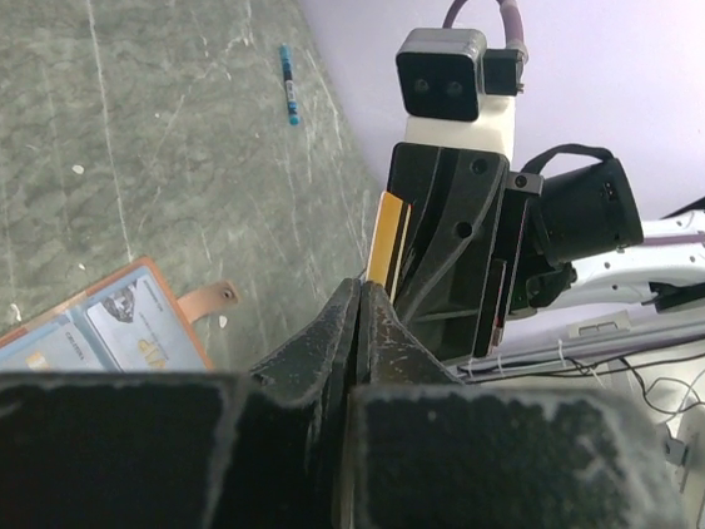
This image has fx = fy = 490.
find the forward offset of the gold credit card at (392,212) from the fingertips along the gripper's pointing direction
2.7cm
